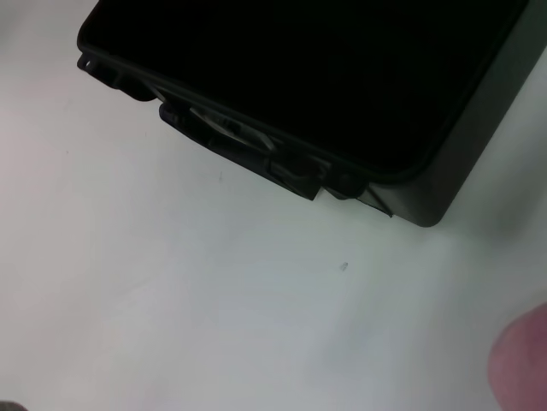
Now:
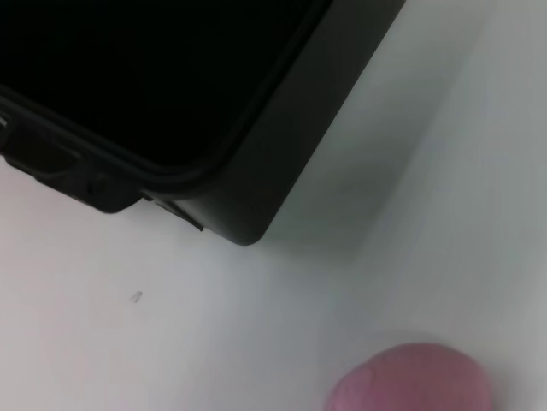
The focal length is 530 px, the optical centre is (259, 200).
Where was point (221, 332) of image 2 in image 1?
[407, 292]
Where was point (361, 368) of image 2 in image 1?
[520, 320]
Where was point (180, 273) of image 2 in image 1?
[374, 249]
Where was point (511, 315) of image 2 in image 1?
out of view
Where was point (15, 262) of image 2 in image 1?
[256, 242]
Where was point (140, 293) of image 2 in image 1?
[345, 263]
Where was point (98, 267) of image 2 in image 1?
[314, 245]
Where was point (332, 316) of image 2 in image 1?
[496, 281]
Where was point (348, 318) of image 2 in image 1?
[508, 283]
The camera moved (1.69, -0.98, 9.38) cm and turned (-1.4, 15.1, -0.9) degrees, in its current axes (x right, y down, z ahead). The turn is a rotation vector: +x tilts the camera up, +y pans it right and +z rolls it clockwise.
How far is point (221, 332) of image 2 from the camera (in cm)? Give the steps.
Same point in image 1: (407, 292)
Lens distortion: small
Without the rotation = (407, 292) rotated by (1.4, -15.1, 0.9) degrees = (262, 277)
Parallax in y = 277 - 332 = -55 px
Pixels from centre = 277 - 200 = 77 px
Depth = (focal length · move down - pixels from centre · move ahead) / parallax = (530 · (-0.98) - 77 · 9.38) / (-55) = (-519.4 - 722.26) / (-55) = -1241.66 / (-55) = 22.6 cm
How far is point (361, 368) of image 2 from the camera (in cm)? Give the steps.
Same point in image 1: (520, 320)
Lens distortion: small
Without the rotation = (520, 320) rotated by (1.4, -15.1, 0.9) degrees = (361, 299)
Parallax in y = 299 - 368 = -69 px
Pixels from centre = 299 - 200 = 99 px
Depth = (focal length · move down - pixels from centre · move ahead) / parallax = (530 · (-0.98) - 99 · 9.38) / (-69) = (-519.4 - 928.62) / (-69) = -1448.02 / (-69) = 21.0 cm
